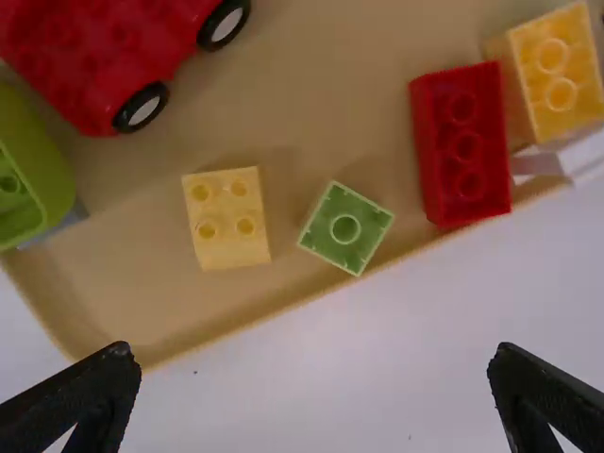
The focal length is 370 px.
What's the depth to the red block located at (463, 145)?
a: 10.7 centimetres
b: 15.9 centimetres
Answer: b
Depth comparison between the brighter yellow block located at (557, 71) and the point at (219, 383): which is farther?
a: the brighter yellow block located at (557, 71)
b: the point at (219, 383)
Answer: b
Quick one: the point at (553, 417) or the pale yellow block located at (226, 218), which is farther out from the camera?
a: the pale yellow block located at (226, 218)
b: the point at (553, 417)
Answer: a
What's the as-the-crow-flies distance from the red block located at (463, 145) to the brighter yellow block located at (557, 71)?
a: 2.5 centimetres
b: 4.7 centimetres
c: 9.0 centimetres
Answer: b
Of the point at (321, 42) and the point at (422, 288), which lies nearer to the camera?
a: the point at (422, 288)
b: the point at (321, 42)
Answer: b
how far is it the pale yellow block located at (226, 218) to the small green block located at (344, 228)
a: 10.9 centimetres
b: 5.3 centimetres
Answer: b
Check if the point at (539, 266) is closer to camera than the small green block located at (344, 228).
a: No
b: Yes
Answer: a
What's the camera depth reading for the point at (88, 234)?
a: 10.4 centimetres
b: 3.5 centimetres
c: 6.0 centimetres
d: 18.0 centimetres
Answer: d
